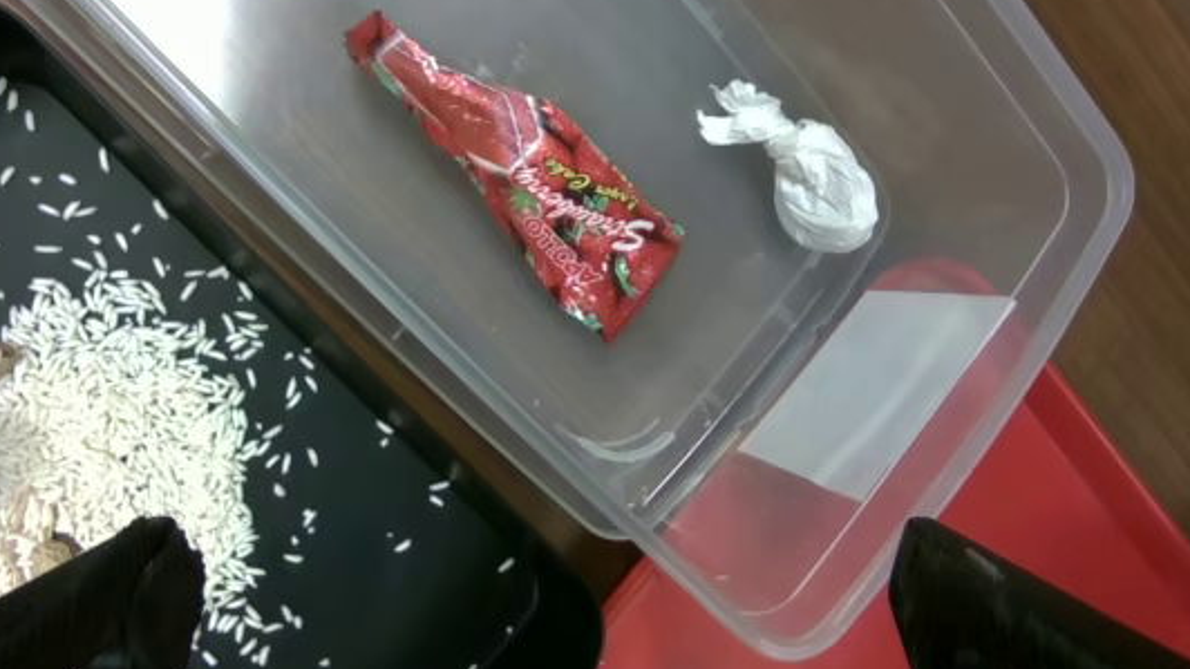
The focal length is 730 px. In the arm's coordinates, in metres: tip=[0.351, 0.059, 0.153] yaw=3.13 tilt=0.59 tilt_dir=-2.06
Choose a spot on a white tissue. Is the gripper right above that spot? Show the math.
White tissue: pixel (826, 204)
Going straight down, the gripper lands at: (404, 426)
Gap right in the image ≈ 0.149 m
Gap up in the image ≈ 0.081 m
Image right, in the arm's axes = (cos(yaw), sin(yaw)) = (cos(3.13), sin(3.13)) = (-1.000, 0.012)
Image up, in the arm's axes = (-sin(yaw), cos(yaw)) = (-0.012, -1.000)
Move = gap right × image right + gap up × image up = 0.149 × (-1.000, 0.012) + 0.081 × (-0.012, -1.000) = (-0.150, -0.079) m
Goal = tip + move = (0.351, 0.059) + (-0.150, -0.079) = (0.201, -0.020) m
Length of the move = √((-0.150)² + (-0.079)²) = 0.170 m
Lined up (within 0.02 m)? 0.170 ≥ 0.02, so no
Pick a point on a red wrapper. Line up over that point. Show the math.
Red wrapper: pixel (598, 240)
Going straight down, the gripper lands at: (404, 426)
Gap right in the image ≈ 0.066 m
Gap up in the image ≈ 0.065 m
Image right, in the arm's axes = (cos(yaw), sin(yaw)) = (cos(3.13), sin(3.13)) = (-1.000, 0.012)
Image up, in the arm's axes = (-sin(yaw), cos(yaw)) = (-0.012, -1.000)
Move = gap right × image right + gap up × image up = 0.066 × (-1.000, 0.012) + 0.065 × (-0.012, -1.000) = (-0.067, -0.064) m
Goal = tip + move = (0.351, 0.059) + (-0.067, -0.064) = (0.284, -0.005) m
Length of the move = √((-0.067)² + (-0.064)²) = 0.093 m
Lined up before moving (within 0.02 m)? 0.093 ≥ 0.02, so no
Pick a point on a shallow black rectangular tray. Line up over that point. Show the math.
Shallow black rectangular tray: pixel (423, 614)
Going straight down, the gripper lands at: (404, 426)
Gap right in the image ≈ 0.009 m
Gap up in the image ≈ -0.065 m
Image right, in the arm's axes = (cos(yaw), sin(yaw)) = (cos(3.13), sin(3.13)) = (-1.000, 0.012)
Image up, in the arm's axes = (-sin(yaw), cos(yaw)) = (-0.012, -1.000)
Move = gap right × image right + gap up × image up = 0.009 × (-1.000, 0.012) + (-0.065) × (-0.012, -1.000) = (-0.008, 0.065) m
Goal = tip + move = (0.351, 0.059) + (-0.008, 0.065) = (0.343, 0.124) m
Length of the move = √((-0.008)² + 0.065²) = 0.065 m
Lined up before moving (within 0.02 m)? 0.065 ≥ 0.02, so no
